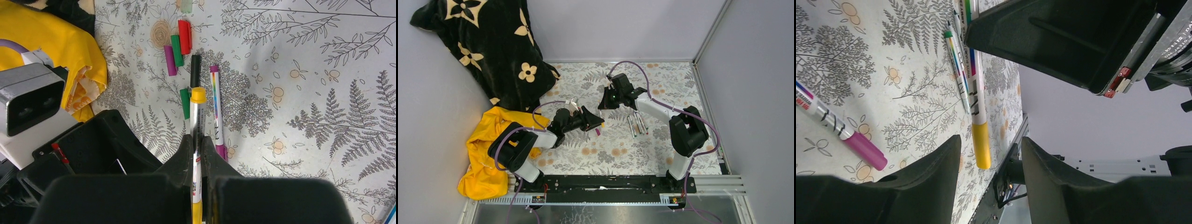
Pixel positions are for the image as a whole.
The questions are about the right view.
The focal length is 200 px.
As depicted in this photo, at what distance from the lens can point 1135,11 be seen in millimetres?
104

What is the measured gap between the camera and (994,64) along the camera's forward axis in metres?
0.458

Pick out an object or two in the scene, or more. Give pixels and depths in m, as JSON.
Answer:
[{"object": "yellow-capped pen", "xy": [978, 107], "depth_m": 0.128}, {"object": "magenta-capped pen", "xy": [842, 133], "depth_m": 0.143}]

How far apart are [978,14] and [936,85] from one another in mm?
170

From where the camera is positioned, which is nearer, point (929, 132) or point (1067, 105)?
point (929, 132)

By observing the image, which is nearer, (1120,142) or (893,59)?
(893,59)

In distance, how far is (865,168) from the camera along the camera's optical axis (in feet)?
0.554

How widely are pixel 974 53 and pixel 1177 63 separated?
5.52 inches

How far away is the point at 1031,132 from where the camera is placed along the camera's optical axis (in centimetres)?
83.0

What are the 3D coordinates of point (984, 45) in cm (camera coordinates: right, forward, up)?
(-0.5, 10.8, 3.7)

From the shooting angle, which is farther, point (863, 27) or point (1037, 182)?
point (863, 27)

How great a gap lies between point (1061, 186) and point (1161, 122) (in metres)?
0.790

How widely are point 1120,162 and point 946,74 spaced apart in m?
0.376

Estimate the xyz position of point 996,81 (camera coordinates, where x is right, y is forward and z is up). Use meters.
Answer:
(0.004, 0.477, 0.078)

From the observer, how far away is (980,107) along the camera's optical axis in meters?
0.129

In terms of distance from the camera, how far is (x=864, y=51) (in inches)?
6.62

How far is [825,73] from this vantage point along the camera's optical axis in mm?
141

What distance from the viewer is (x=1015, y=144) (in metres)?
0.614
